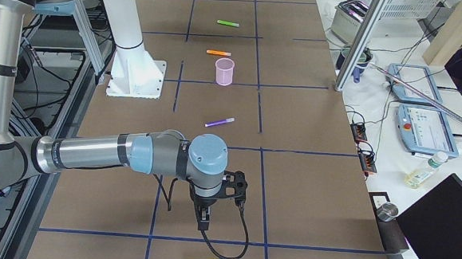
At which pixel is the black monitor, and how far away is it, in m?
(432, 226), 0.858 m
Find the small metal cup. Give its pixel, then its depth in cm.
(387, 212), 108.7 cm
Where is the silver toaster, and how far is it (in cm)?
(349, 14), 177.2 cm
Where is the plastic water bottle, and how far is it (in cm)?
(423, 170), 118.0 cm
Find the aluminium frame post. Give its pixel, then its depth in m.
(373, 21), 1.130 m
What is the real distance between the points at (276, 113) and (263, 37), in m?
0.599
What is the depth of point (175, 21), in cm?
179.2
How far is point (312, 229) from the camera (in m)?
1.041
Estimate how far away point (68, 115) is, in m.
2.379
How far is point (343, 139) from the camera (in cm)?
127.3
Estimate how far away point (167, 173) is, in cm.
58.8
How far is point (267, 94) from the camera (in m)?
1.437
